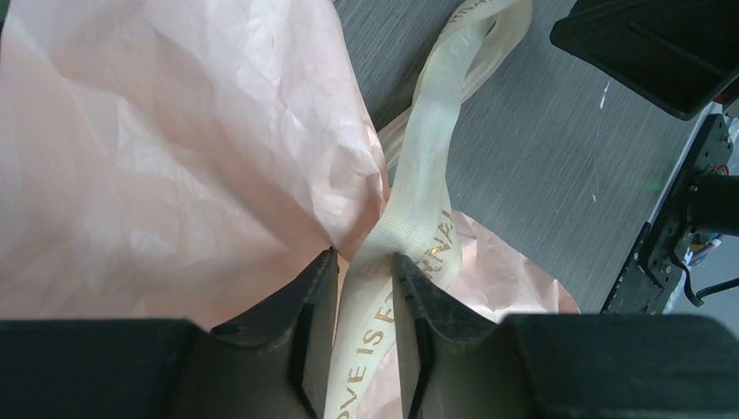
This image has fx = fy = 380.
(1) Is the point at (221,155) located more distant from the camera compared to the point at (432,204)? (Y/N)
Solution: N
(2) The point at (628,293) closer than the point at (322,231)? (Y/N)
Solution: N
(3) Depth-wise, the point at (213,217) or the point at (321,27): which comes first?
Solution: The point at (321,27) is in front.
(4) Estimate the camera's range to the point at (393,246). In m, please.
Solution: It's about 0.14 metres away.
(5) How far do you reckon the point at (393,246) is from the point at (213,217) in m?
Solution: Estimated: 0.07 metres.
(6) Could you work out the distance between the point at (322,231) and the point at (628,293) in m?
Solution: Roughly 0.39 metres.
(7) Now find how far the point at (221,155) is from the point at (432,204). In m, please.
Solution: 0.08 metres
